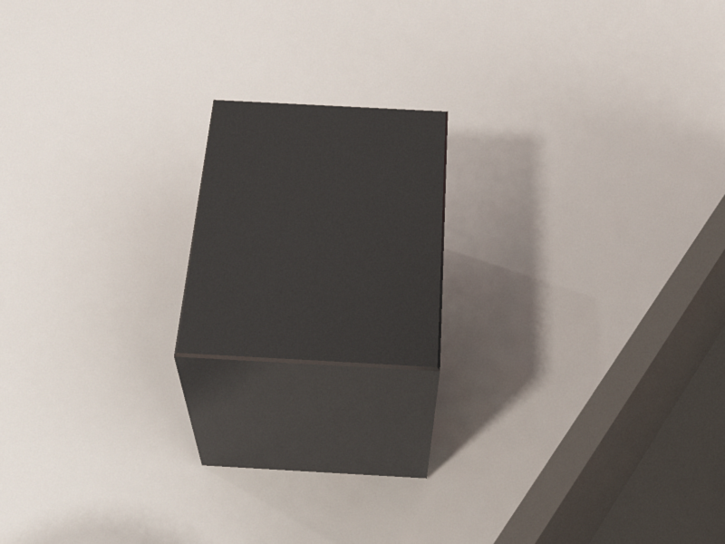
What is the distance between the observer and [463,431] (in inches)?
16.53

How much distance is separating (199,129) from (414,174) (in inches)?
5.21

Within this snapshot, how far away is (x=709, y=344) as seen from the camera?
16.20 inches

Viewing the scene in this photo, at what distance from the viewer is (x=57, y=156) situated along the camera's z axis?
477 mm

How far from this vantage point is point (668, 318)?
0.247 m

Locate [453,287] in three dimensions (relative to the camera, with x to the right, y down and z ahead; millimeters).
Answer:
(32, 6, 448)

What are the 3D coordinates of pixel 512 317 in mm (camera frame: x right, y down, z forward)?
(52, 16, 442)

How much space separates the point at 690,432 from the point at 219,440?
15.2 centimetres

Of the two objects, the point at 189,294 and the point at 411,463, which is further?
the point at 411,463

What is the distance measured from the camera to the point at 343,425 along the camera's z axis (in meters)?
0.380

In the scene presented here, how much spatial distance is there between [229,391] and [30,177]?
0.153 m

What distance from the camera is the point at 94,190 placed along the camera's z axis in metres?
0.469

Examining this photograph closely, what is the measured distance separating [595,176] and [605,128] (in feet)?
0.076

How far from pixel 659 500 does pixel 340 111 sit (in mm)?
158

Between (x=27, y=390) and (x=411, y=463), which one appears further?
(x=27, y=390)

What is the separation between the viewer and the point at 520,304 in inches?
17.52

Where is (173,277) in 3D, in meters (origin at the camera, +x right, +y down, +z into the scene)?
(-0.066, 0.002, 0.450)

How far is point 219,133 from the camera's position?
0.387 metres

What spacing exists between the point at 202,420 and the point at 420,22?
0.679 ft

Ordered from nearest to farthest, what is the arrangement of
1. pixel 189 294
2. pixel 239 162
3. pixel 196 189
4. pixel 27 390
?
pixel 189 294 < pixel 239 162 < pixel 27 390 < pixel 196 189

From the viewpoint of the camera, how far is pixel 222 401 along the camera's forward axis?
37.0 cm

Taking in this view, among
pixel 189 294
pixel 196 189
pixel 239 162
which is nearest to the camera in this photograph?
pixel 189 294
